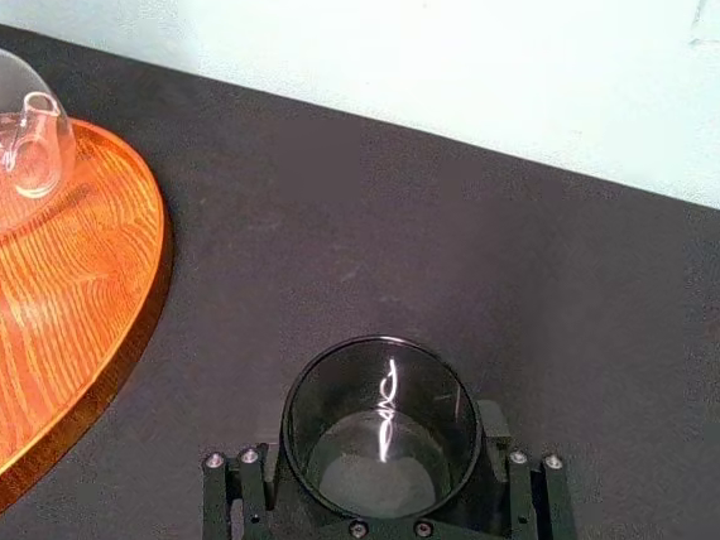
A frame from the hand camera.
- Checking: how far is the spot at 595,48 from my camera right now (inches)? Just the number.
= 11.6
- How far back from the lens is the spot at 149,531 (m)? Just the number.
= 0.194
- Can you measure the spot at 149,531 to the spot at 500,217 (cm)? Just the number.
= 24.7
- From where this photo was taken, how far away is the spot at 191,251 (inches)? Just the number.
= 11.6
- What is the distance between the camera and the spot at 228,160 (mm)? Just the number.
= 353
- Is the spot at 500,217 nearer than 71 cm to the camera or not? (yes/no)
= yes
